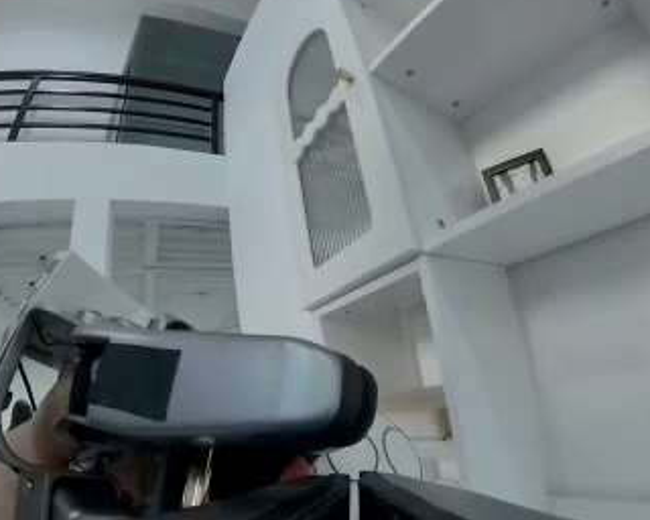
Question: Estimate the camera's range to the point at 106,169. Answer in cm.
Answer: Roughly 185.4 cm.

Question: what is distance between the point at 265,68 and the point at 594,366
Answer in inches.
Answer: Estimated: 81.3 in.

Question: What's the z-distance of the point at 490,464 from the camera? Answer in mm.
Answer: The camera is 300 mm from the point at 490,464.

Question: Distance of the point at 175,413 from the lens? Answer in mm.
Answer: The camera is 70 mm from the point at 175,413.

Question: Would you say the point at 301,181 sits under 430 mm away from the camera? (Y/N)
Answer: N

